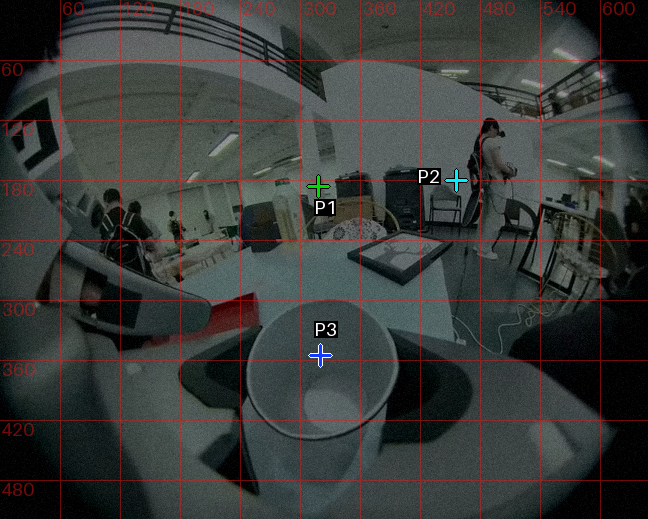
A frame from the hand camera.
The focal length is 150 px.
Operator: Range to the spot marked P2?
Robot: approximately 1.9 metres
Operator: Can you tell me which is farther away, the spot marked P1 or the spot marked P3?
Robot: the spot marked P1
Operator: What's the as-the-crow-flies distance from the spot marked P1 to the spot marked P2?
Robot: approximately 2.3 metres
